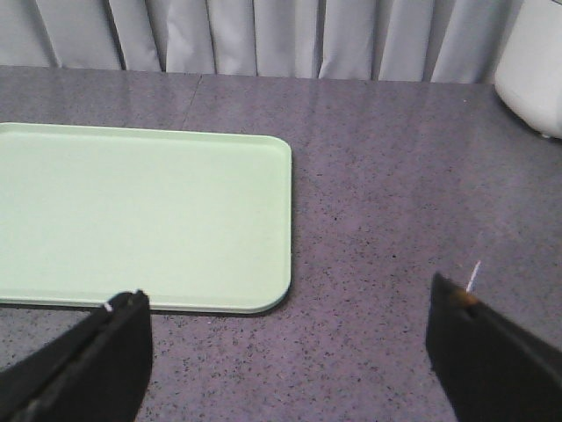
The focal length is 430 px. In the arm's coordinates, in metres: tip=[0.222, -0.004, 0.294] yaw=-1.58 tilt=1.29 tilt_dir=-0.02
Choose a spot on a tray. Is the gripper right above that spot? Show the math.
Tray: at (178, 215)
Where the gripper would land: below the picture
Error right in the picture ≈ -0.100 m
Error up in the picture ≈ 0.257 m
Picture right, in the arm's axes = (cos(yaw), sin(yaw)) = (cos(-1.58), sin(-1.58)) = (-0.009, -1.000)
Picture up, in the arm's axes = (-sin(yaw), cos(yaw)) = (1.000, -0.009)
Move = error right × picture right + error up × picture up = -0.100 × (-0.009, -1.000) + 0.257 × (1.000, -0.009) = (0.258, 0.098) m
Target = tip + move = (0.222, -0.004) + (0.258, 0.098) = (0.480, 0.094) m
Distance to move = √(0.258² + 0.098²) = 0.276 m
Lined up (within 0.02 m)? 0.276 ≥ 0.02, so no
